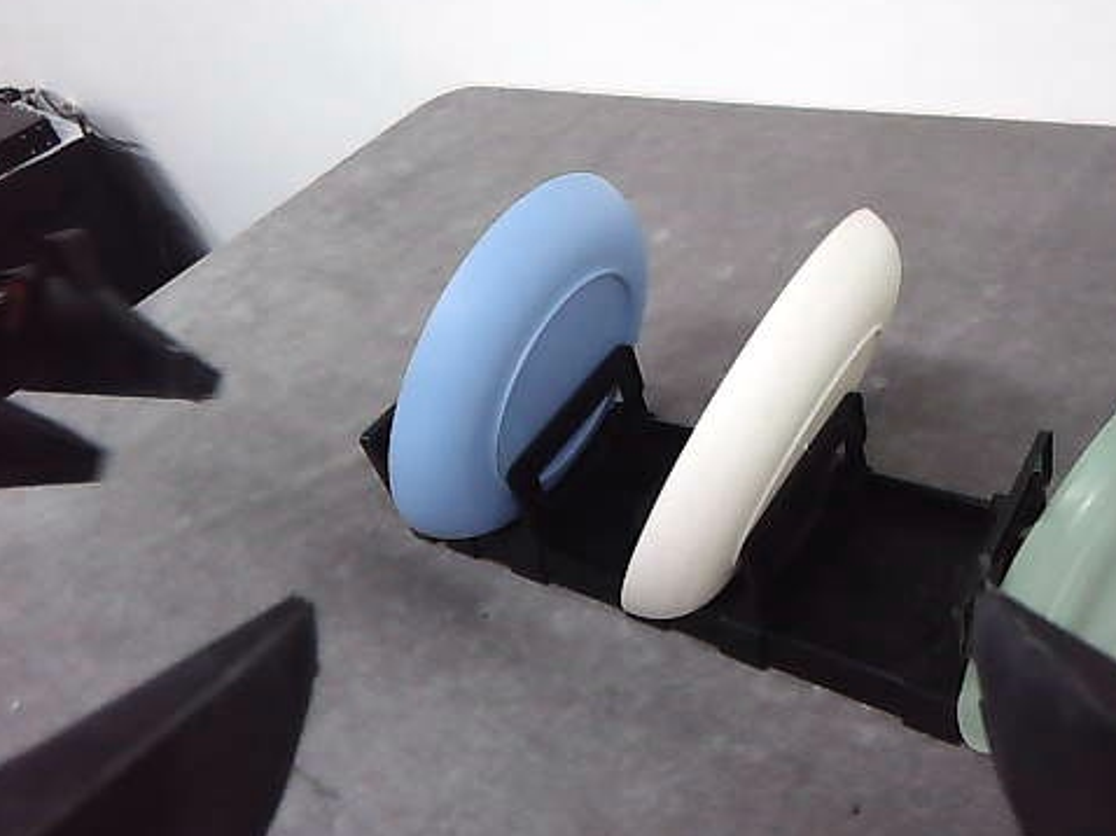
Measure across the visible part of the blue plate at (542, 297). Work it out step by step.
Real size ≈ 18.4 cm
Edges: (403, 515), (619, 197)
Size in pixels = sqrt((619 - 403)^2 + (515 - 197)^2) = 384 px
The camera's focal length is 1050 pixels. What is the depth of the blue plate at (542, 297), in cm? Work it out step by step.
Distance = focal length * real size / size in pixels = 1050 * 18.4 / 384 = 50.3 cm
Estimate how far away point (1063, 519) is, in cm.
45.7
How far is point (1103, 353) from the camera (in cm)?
57.4
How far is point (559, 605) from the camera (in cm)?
53.7
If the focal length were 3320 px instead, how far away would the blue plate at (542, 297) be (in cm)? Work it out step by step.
Distance = focal length * real size / size in pixels = 3320 * 18.4 / 384 = 159.1 cm
